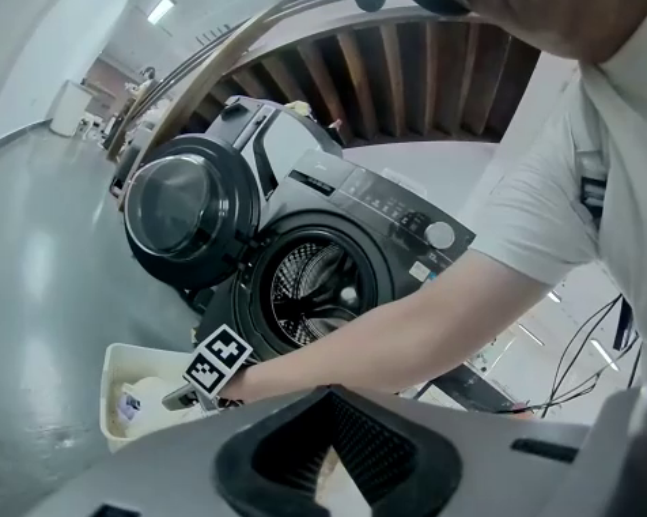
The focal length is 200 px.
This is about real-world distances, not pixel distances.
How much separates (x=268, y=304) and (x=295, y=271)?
16.52 inches

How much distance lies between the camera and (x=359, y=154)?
2.14 m

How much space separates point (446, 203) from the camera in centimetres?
181.4

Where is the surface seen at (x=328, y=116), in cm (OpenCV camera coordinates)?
(4.3, -136.2, 178.0)

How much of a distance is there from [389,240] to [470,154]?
213.8 centimetres

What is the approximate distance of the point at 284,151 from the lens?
2.820 feet

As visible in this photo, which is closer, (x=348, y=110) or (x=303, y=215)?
(x=303, y=215)

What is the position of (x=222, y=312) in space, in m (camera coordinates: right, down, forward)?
(-0.351, 0.181, 0.649)

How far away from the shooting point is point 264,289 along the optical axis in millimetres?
636

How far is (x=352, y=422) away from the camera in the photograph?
0.257 ft

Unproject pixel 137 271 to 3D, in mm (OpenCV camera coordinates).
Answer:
(-956, 45, 846)

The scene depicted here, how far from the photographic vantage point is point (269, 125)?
862 mm

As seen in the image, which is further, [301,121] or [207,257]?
[301,121]

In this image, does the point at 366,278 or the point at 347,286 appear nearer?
the point at 366,278

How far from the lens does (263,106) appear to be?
87.5 cm

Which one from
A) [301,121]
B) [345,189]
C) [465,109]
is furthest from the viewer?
[465,109]

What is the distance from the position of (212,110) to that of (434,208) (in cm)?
225.5

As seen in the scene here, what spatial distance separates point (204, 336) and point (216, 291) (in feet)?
0.60

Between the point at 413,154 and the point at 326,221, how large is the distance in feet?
6.37

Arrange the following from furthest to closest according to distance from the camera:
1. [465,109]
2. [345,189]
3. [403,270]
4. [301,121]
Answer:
[465,109], [301,121], [345,189], [403,270]

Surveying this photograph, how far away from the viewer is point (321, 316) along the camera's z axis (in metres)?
0.98

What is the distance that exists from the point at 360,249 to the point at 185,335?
0.78 meters

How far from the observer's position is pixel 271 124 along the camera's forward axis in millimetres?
861
